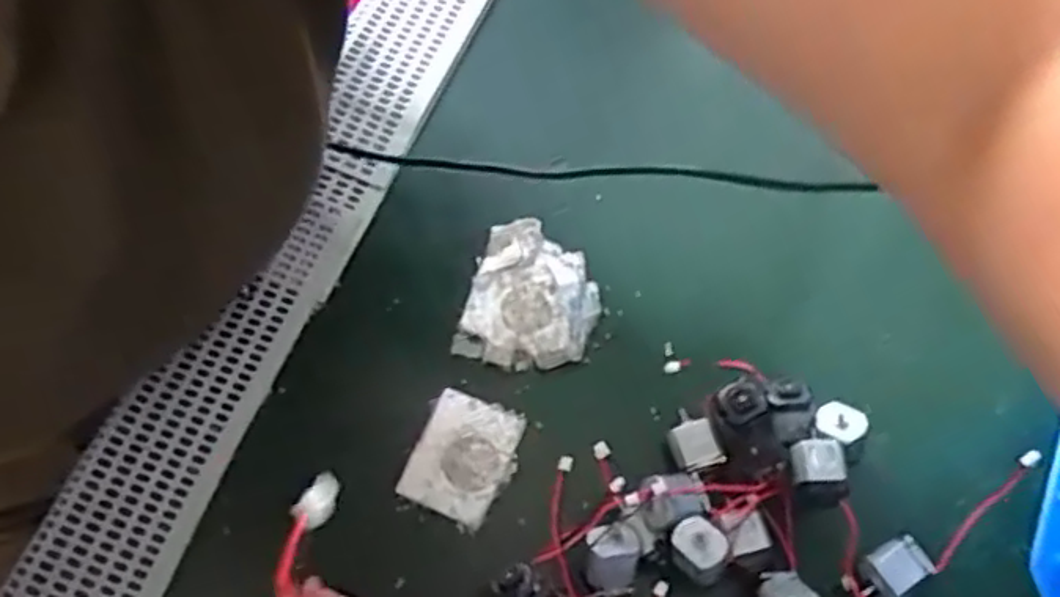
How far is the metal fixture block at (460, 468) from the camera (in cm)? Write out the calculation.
Edges: (495, 403), (440, 514)
Actual size ≈ 4.9 cm
Size in pixels = √((495 − 440)² + (514 − 403)²) = 124 px
Focal length ≈ 900 px
Distance from the camera = focal length × actual size / size in pixels = 900 × 4.9 / 124 = 35.6 cm
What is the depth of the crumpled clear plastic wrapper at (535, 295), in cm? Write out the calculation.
Edges: (540, 220), (494, 365)
Actual size ≈ 6.5 cm
Size in pixels = √((540 − 494)² + (365 − 220)²) = 152 px
Distance from the camera = focal length × actual size / size in pixels = 900 × 6.5 / 152 = 38.5 cm
